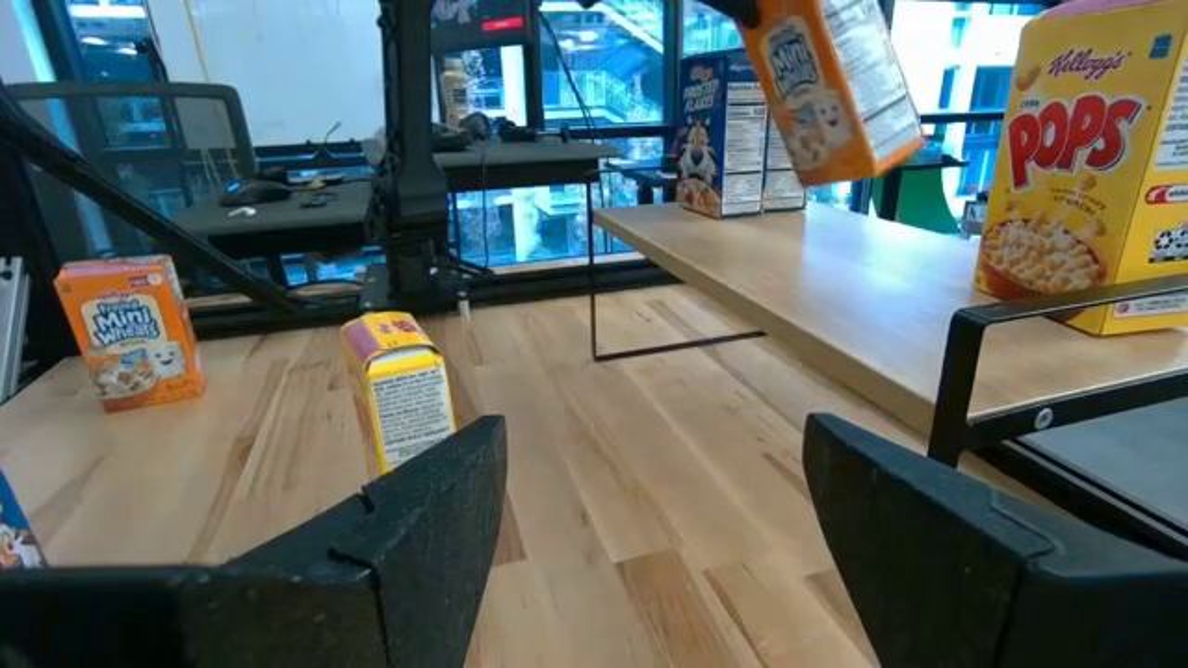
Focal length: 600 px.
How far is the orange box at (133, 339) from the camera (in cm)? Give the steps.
Real size ≈ 12.6 cm
Edge pixels: (110, 261), (152, 403)
Size in pixels = √((152 - 110)² + (403 - 261)²) = 148 px
Distance from the camera = focal length × real size / size in pixels = 600 × 12.6 / 148 = 51.1 cm
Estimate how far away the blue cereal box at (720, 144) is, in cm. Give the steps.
Real size ≈ 12.0 cm
Edge pixels: (720, 52), (720, 216)
Size in pixels = 216 - 52 = 164 px
Distance from the camera = focal length × real size / size in pixels = 600 × 12.0 / 164 = 43.9 cm
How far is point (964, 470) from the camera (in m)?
0.41
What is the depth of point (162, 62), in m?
2.87
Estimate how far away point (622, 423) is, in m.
0.48
